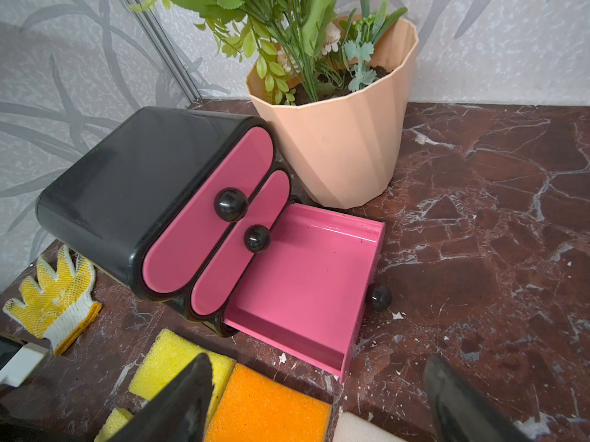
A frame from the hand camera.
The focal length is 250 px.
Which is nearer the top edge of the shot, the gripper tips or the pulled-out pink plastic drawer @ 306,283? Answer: the pulled-out pink plastic drawer @ 306,283
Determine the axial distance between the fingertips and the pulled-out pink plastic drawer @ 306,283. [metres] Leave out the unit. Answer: 0.194
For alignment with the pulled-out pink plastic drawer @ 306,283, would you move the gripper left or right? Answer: left
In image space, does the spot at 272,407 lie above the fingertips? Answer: no
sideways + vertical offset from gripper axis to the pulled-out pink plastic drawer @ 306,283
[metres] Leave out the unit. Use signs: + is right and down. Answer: -0.014, 0.122
